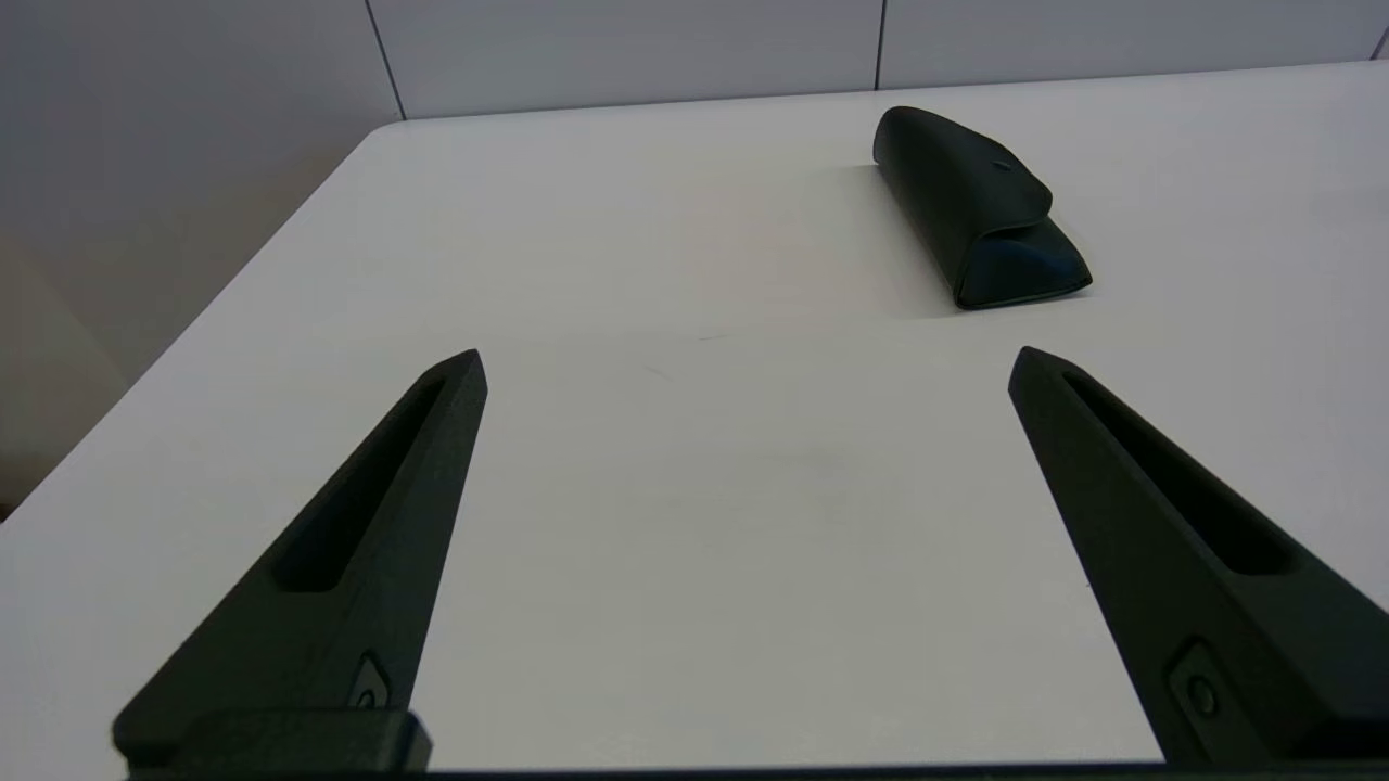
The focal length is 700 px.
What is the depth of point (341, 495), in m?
0.086
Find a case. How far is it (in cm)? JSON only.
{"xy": [977, 206], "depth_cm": 33.2}
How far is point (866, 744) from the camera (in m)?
0.191
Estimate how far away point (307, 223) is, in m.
0.462
